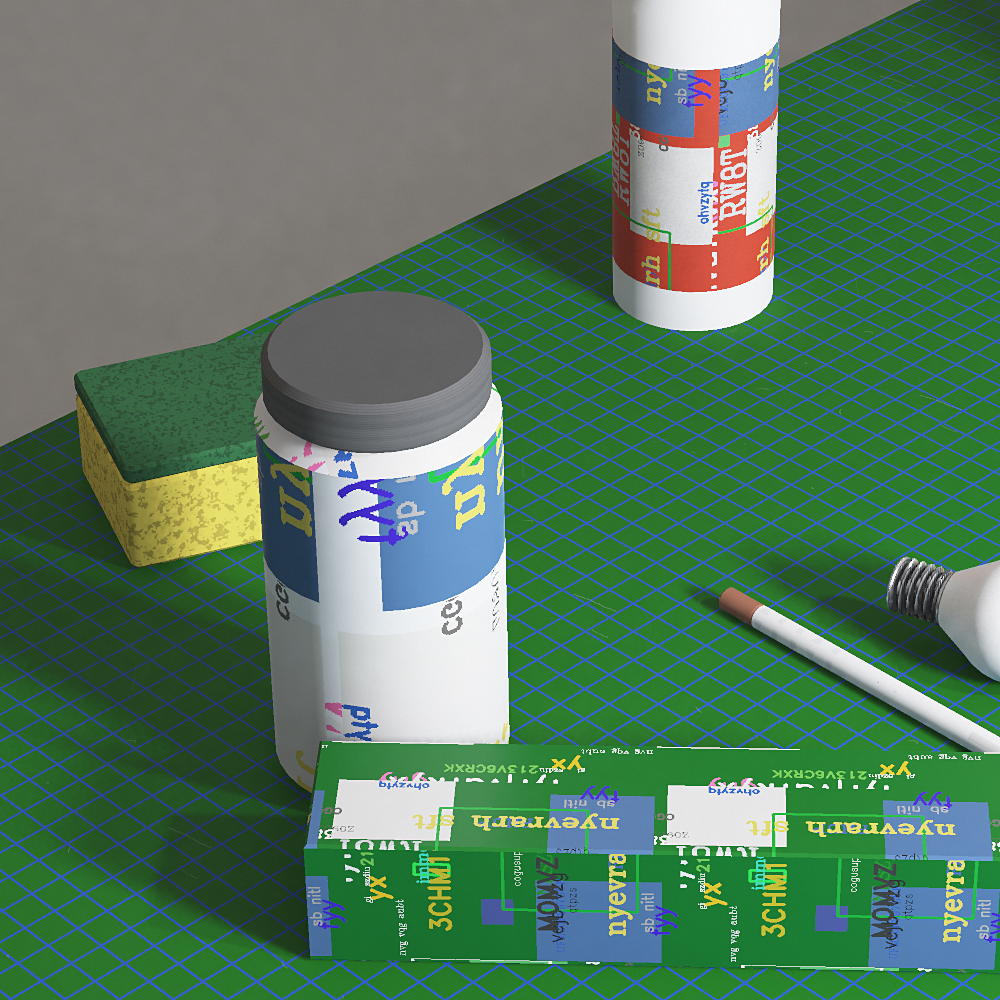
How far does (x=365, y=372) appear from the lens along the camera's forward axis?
0.971 meters

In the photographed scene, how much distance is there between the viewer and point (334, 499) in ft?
3.185

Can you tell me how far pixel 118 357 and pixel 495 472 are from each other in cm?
170.9

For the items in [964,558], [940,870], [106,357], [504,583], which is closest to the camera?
[940,870]

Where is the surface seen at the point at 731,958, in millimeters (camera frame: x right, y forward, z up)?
(60, 976, -120)

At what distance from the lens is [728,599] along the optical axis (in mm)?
1105

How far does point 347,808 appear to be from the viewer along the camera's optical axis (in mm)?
974

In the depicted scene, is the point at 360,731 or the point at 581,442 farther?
the point at 581,442

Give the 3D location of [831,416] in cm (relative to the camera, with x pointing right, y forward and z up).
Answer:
(10.6, 119.9, 2.7)

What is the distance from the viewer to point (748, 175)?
3.993 ft

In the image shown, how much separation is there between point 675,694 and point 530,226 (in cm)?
27.5

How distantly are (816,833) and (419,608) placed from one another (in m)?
0.121

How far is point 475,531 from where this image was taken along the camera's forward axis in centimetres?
98.9

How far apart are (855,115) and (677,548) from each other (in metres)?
0.286

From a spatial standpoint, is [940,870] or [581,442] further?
[581,442]

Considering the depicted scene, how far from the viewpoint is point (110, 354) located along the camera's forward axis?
2.678 m

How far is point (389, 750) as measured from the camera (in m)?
0.995
